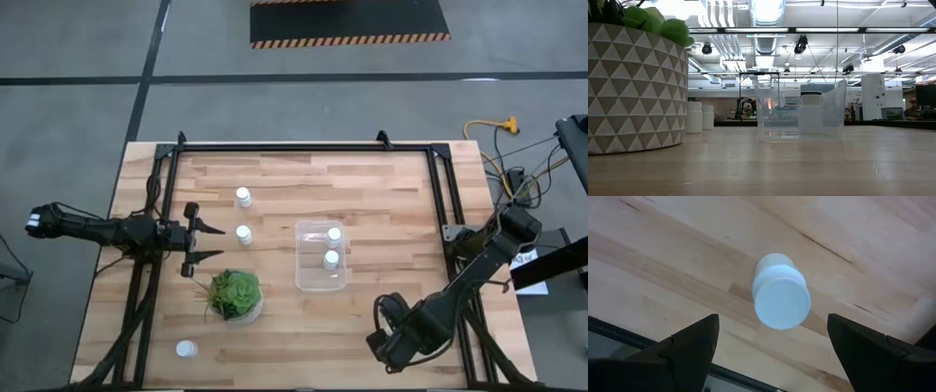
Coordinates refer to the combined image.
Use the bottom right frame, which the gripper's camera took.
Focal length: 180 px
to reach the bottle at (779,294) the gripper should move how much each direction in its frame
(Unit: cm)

right: 0.0, up: 1.8, forward: 0.4

